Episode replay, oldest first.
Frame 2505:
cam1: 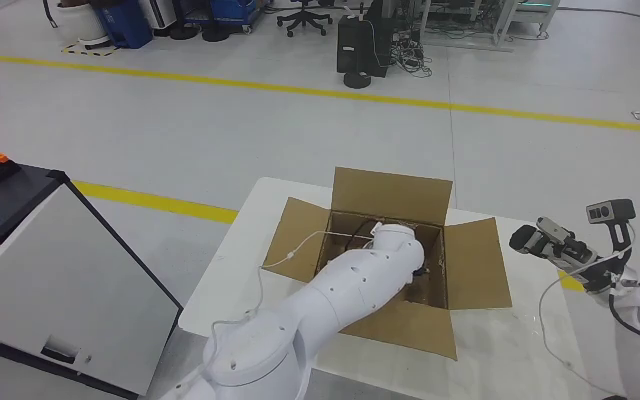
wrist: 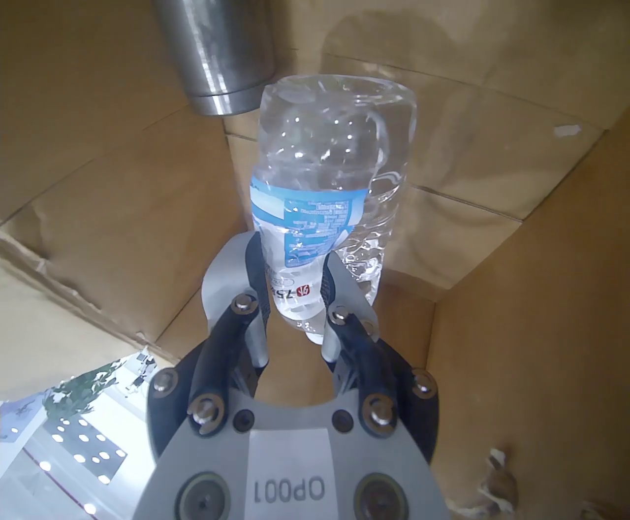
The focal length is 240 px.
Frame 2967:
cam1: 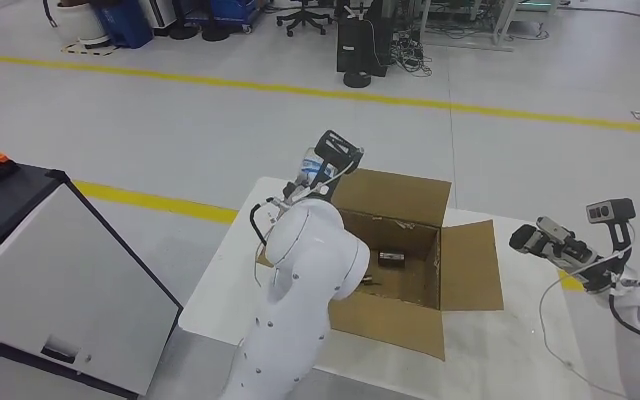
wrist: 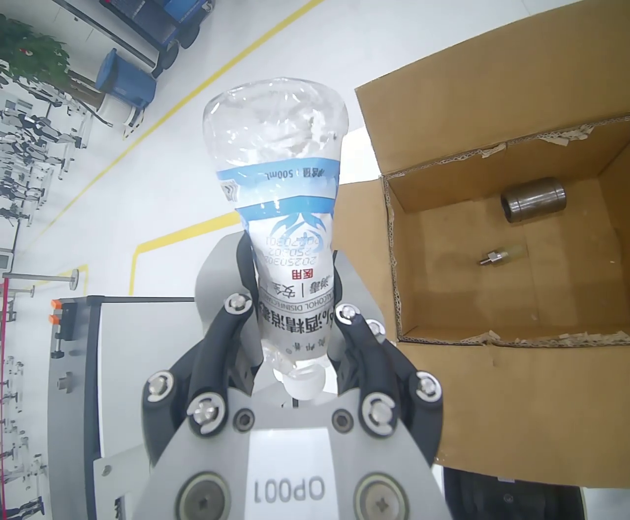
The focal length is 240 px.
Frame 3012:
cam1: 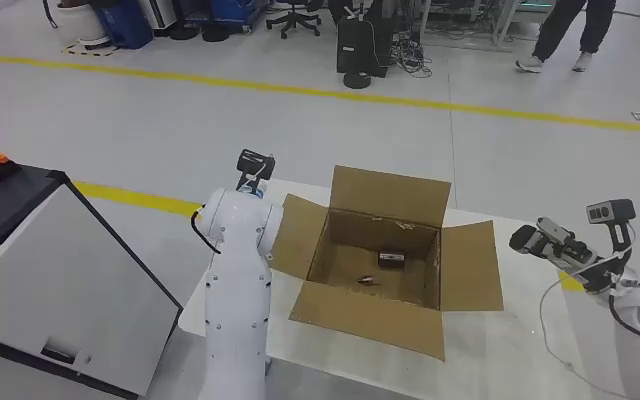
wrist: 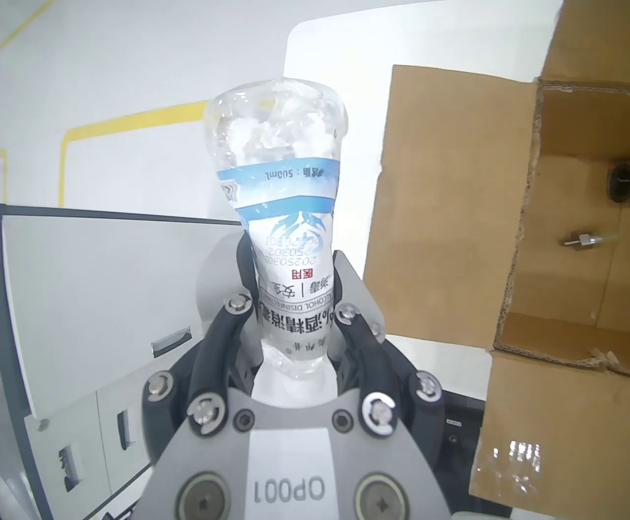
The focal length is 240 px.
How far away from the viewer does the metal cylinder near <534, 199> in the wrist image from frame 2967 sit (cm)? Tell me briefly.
Roughly 32.0 centimetres.
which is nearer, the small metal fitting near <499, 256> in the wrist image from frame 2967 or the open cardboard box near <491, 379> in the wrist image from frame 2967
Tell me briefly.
The open cardboard box is the nearer one.
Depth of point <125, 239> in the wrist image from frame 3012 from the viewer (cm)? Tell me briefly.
Estimated at 52.0 centimetres.
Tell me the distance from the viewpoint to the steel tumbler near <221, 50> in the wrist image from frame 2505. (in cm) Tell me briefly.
10.3 centimetres, roughly.
